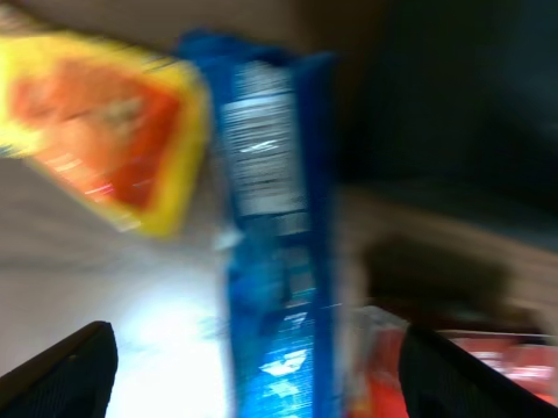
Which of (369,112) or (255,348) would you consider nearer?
(255,348)

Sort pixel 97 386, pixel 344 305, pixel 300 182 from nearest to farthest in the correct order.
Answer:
pixel 97 386
pixel 300 182
pixel 344 305

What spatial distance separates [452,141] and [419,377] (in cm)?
11.6

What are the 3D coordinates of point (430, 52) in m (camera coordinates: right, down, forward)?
(0.064, -0.066, 0.163)

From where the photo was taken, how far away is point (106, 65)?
0.127m

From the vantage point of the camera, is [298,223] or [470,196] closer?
[298,223]

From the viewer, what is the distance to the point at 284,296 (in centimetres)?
12.9

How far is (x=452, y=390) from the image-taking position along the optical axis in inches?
2.88

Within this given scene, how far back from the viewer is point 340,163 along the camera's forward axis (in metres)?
0.163

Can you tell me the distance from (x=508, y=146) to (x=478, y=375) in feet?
0.447

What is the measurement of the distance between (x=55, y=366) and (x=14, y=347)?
0.382ft

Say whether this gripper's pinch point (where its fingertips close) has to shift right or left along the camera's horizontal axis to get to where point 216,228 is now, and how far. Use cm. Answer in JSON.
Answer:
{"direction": "left", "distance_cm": 2.0}

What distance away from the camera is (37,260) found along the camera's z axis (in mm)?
150

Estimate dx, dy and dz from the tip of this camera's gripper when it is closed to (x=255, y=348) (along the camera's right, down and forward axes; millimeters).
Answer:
(-2, 16, 39)

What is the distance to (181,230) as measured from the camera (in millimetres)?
158

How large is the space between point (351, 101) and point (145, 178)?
9.0cm

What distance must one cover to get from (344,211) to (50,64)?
0.125 m

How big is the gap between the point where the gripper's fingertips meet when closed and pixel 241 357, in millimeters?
47

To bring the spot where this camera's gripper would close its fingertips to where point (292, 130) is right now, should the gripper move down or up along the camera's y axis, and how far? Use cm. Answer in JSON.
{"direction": "up", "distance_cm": 5.9}

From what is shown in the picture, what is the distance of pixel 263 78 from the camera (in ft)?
0.381

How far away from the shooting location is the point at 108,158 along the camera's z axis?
5.06 inches

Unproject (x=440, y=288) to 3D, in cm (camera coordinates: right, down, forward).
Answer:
(7.3, 3.6, 17.7)

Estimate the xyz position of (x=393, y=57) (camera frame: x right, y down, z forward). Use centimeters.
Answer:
(4.8, -6.4, 16.1)

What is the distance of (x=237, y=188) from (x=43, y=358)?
72 mm

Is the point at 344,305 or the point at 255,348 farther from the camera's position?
the point at 344,305

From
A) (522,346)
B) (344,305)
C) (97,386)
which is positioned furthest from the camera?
(344,305)

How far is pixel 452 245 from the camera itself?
175mm
